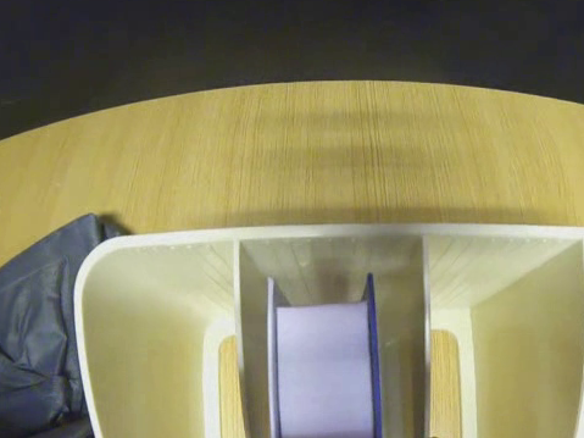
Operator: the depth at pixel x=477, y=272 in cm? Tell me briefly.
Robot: About 20.7 centimetres.
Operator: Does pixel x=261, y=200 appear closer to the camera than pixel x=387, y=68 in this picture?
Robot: Yep
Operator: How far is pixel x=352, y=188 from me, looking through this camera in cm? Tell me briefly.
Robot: The camera is 39.1 centimetres from pixel x=352, y=188.
